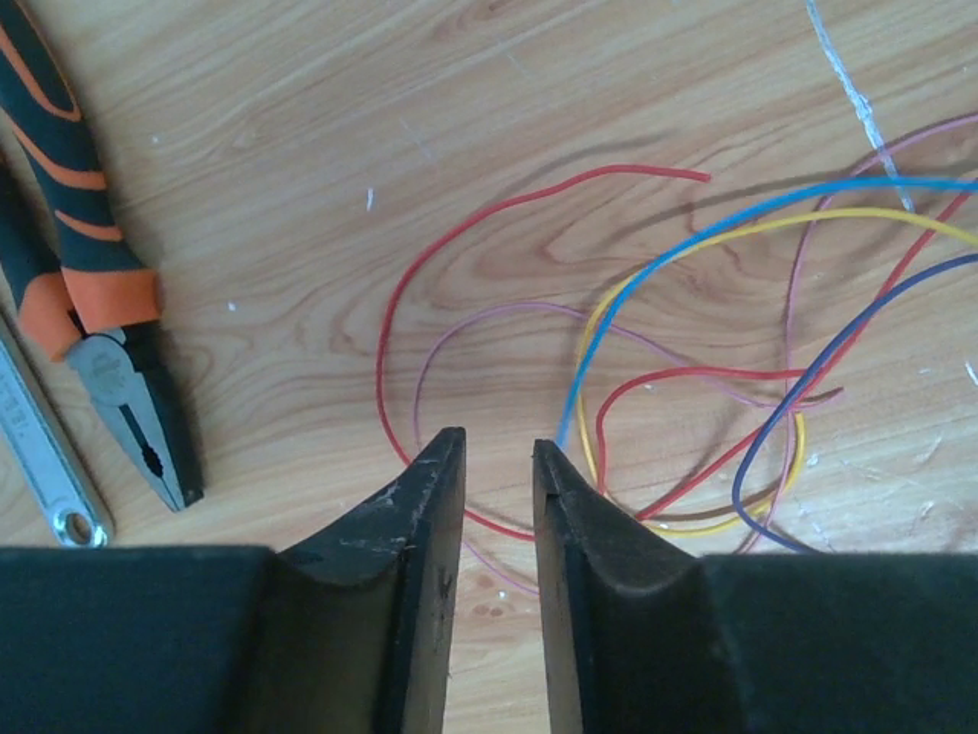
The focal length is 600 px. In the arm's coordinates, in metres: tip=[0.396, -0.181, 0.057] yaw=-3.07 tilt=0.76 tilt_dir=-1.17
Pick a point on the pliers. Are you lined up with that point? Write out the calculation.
Pliers: pixel (86, 305)
Where the gripper would land if it went straight down: (532, 414)
Offset right in the image ~ -0.146 m
Offset up in the image ~ 0.031 m
Image right, in the arm's axes = (cos(yaw), sin(yaw)) = (cos(-3.07), sin(-3.07)) = (-0.997, -0.072)
Image up, in the arm's axes = (-sin(yaw), cos(yaw)) = (0.072, -0.997)
Move = offset right * image right + offset up * image up = -0.146 * (-0.997, -0.072) + 0.031 * (0.072, -0.997) = (0.148, -0.020) m
New position = tip + move = (0.396, -0.181) + (0.148, -0.020) = (0.544, -0.201) m
Distance to move = sqrt(0.148**2 + (-0.020)**2) = 0.149 m
Lined up (within 0.02 m)? 0.149 >= 0.02, so no
